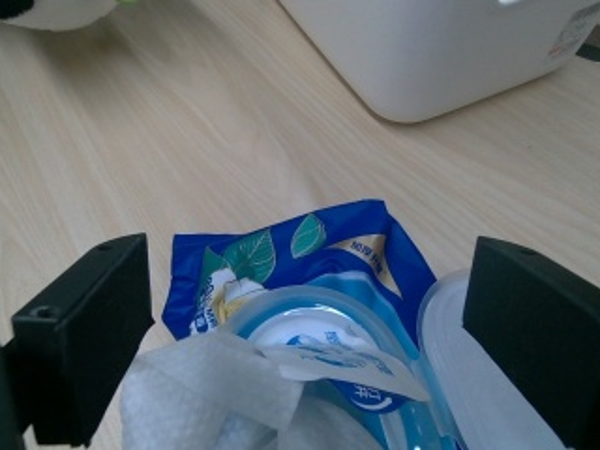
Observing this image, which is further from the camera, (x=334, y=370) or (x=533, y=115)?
(x=533, y=115)

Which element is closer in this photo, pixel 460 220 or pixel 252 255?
pixel 252 255

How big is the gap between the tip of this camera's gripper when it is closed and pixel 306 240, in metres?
0.08

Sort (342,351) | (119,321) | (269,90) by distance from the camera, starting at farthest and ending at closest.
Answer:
(269,90), (342,351), (119,321)

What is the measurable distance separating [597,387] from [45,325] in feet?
0.28

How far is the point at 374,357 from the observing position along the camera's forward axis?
12.7cm

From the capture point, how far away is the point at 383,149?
28.4 centimetres

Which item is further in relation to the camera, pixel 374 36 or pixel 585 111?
pixel 585 111

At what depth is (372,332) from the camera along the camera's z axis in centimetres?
15.5

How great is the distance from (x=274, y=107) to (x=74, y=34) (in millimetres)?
220

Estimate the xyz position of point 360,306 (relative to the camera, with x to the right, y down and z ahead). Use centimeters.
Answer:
(2.3, 3.2, 16.1)

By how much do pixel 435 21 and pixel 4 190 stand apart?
0.971 feet

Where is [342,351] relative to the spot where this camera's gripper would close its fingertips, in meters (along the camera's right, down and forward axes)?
(0.014, 0.034, 0.020)

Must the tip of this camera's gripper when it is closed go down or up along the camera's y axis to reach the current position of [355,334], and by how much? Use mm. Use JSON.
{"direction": "down", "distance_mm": 35}

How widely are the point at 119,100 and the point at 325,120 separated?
166 millimetres

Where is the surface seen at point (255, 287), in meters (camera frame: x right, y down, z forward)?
(-0.019, 0.027, 0.175)

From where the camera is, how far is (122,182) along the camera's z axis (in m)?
0.27

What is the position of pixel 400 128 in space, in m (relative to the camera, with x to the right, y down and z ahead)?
(0.070, -0.068, 0.293)

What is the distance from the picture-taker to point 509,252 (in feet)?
0.30

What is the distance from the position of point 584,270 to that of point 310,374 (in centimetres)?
20.6

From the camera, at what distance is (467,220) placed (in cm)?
25.4

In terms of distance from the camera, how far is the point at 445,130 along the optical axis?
11.47 inches

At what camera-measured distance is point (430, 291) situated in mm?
178

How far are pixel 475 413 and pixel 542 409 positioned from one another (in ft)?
0.28

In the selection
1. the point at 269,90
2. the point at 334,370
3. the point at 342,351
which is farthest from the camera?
the point at 269,90

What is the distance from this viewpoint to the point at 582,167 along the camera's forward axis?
27.3 centimetres

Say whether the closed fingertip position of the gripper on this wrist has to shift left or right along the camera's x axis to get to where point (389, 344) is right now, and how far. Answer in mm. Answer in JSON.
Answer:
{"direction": "right", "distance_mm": 33}
